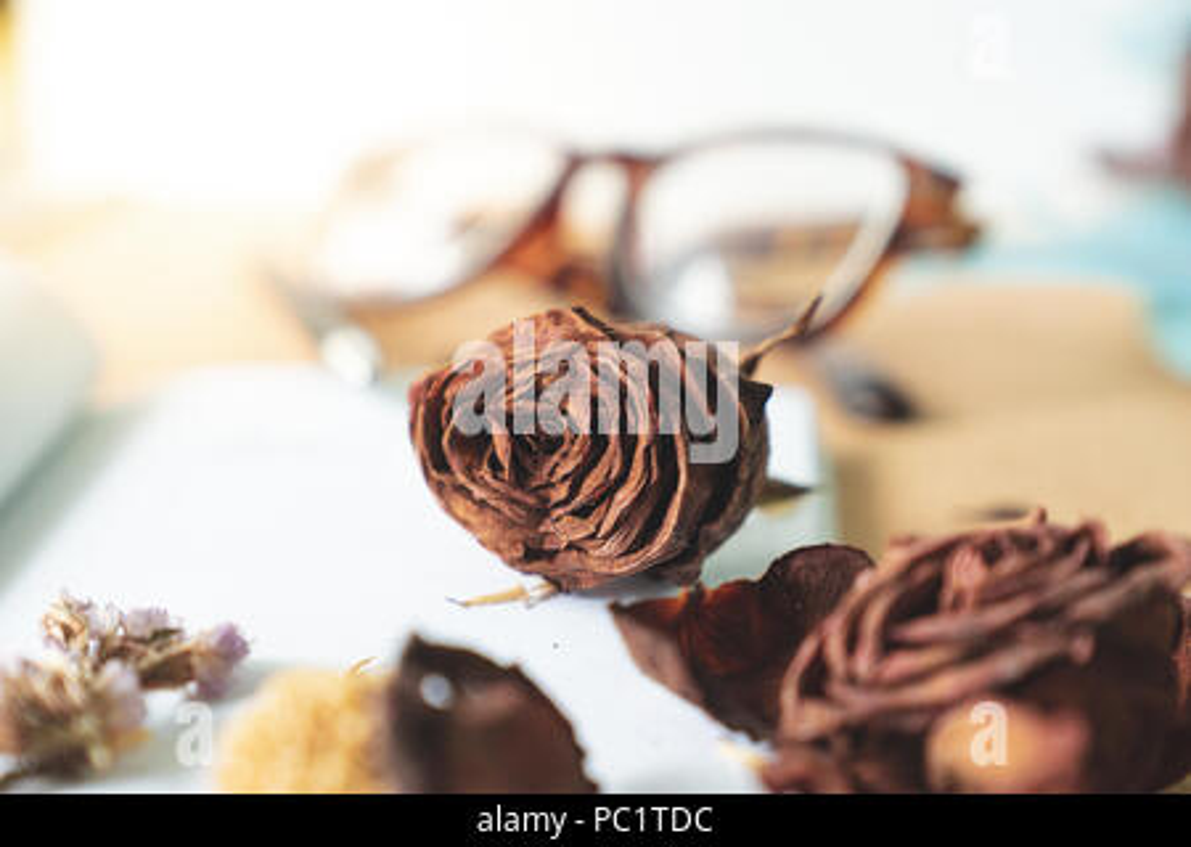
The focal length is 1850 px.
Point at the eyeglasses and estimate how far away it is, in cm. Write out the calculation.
Position in the image: (665, 226)
Edge pixels: (310, 242), (972, 226)
Apparent size = sqrt((972 - 310)^2 + (242 - 226)^2) = 662 px
Real size: about 13.9 cm
Depth = focal length * real size / apparent size = 1850 * 13.9 / 662 = 38.8 cm
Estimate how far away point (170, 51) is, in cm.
52.5
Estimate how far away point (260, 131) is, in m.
0.53
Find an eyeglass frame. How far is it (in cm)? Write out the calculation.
Position in the image: (617, 260)
Edge pixels: (348, 303), (956, 202)
Apparent size = sqrt((956 - 348)^2 + (303 - 202)^2) = 616 px
Real size: about 12.2 cm
Depth = focal length * real size / apparent size = 1850 * 12.2 / 616 = 36.6 cm
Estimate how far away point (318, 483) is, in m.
0.27
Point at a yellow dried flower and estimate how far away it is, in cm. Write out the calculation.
Position in the image: (308, 737)
Edge pixels: (218, 766), (382, 713)
Apparent size = sqrt((382 - 218)^2 + (766 - 713)^2) = 172 px
Real size: about 1.8 cm
Depth = focal length * real size / apparent size = 1850 * 1.8 / 172 = 19.4 cm
